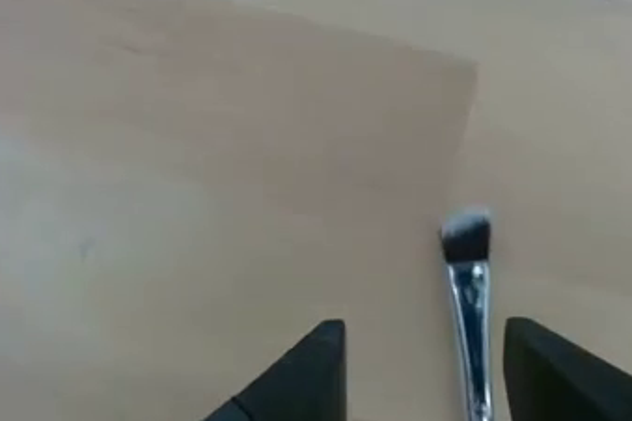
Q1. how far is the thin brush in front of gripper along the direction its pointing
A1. 4.1 centimeters.

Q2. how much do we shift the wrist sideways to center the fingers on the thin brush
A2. 1.0 centimeters to the right.

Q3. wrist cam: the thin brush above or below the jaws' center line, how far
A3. 0.9 centimeters up.

